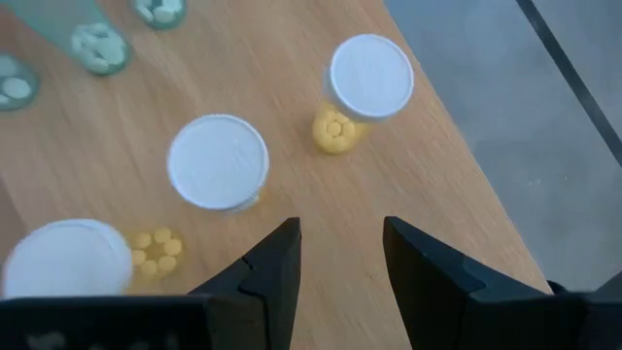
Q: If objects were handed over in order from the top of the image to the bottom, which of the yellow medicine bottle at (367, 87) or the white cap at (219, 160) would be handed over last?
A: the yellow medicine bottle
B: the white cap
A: B
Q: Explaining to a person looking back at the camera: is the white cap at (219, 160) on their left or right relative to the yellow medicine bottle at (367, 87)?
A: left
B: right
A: B
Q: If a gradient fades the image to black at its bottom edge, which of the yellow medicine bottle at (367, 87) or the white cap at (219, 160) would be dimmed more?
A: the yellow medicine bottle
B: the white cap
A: B
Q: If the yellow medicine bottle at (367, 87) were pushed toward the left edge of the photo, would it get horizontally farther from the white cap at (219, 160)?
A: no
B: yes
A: A
